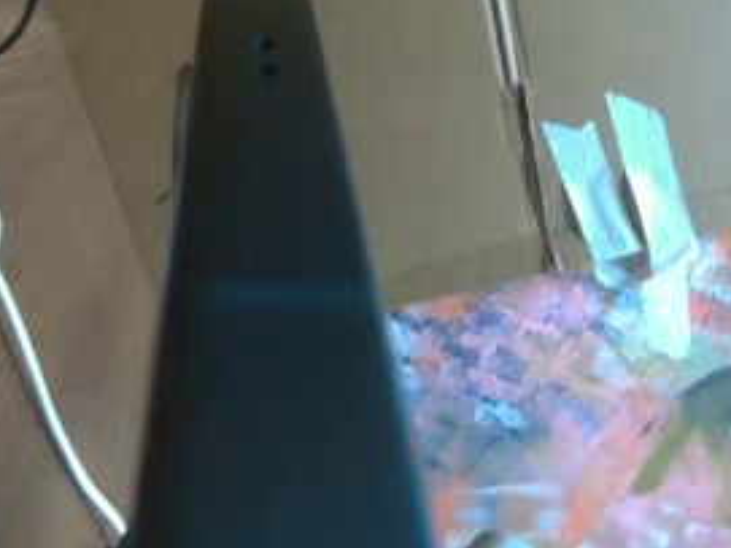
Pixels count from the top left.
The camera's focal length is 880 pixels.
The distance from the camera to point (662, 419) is 113 cm.
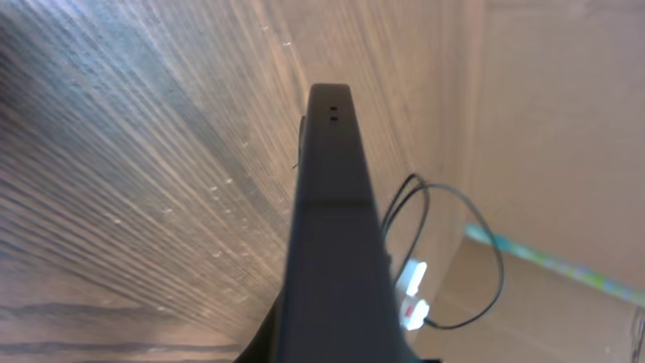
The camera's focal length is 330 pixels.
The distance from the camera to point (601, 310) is 83 cm.
